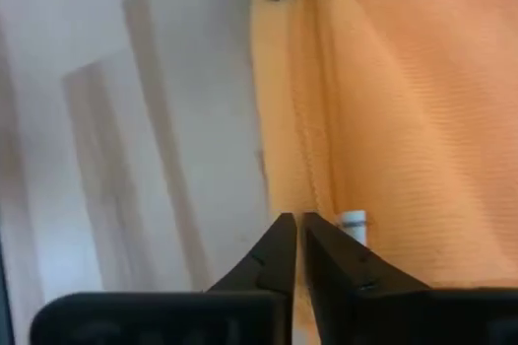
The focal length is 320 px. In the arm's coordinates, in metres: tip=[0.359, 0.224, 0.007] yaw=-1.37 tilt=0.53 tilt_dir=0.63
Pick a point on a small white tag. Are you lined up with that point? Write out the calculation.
Small white tag: pixel (354, 225)
Where the gripper would land: (304, 220)
Gap right in the image: about 0.019 m
Gap up in the image: about -0.001 m
Image right, in the arm's axes = (cos(yaw), sin(yaw)) = (cos(-1.37), sin(-1.37)) = (0.199, -0.980)
Image up, in the arm's axes = (-sin(yaw), cos(yaw)) = (0.980, 0.199)
Move = gap right * image right + gap up * image up = 0.019 * (0.199, -0.980) + (-0.001) * (0.980, 0.199) = (0.003, -0.019) m
Goal = tip + move = (0.359, 0.224) + (0.003, -0.019) = (0.362, 0.205) m
Length of the move = sqrt(0.003^2 + (-0.019)^2) = 0.019 m
Lined up (within 0.02 m)? 0.019 < 0.02, so yes
